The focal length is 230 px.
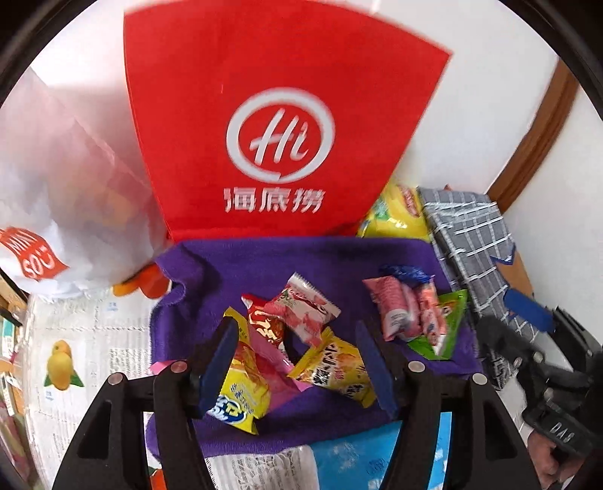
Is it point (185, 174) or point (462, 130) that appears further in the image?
point (462, 130)

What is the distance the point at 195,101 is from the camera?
118mm

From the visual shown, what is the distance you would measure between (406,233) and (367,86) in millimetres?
224

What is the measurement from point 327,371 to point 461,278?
22.9cm

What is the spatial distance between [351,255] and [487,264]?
0.28 m

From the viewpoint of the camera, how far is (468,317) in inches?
10.08

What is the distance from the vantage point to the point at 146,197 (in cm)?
21.4

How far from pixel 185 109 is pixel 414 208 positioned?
1.101 ft

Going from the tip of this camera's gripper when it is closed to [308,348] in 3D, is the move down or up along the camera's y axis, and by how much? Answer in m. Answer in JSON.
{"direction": "down", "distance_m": 0.046}

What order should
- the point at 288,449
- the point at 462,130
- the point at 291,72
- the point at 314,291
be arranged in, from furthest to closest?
the point at 462,130 → the point at 314,291 → the point at 288,449 → the point at 291,72

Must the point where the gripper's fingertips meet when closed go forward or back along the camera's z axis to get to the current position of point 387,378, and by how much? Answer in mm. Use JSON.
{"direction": "back", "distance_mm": 57}

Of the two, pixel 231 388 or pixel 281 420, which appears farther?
pixel 281 420

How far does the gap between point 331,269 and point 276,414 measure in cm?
17.5

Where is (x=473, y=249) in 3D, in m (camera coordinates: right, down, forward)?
(0.310, -0.023, 0.323)

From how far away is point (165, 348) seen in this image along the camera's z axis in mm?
170

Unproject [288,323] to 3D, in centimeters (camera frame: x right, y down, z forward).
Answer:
(-0.9, 5.6, 20.7)

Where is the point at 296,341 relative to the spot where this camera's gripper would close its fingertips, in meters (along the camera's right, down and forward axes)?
(0.000, 0.041, 0.084)

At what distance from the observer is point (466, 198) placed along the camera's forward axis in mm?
346

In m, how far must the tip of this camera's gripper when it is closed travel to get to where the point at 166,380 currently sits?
0.08

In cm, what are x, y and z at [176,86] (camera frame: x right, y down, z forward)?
(-7.9, -11.6, 10.3)

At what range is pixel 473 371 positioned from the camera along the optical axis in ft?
0.64

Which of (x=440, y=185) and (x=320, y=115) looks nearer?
(x=320, y=115)

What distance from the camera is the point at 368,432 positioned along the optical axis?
0.14 metres

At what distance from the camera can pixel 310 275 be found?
27.0cm

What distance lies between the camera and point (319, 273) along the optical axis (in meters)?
0.27

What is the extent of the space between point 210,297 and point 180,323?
0.05 m

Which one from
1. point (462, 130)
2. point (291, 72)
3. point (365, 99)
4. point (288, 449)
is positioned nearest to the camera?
point (291, 72)
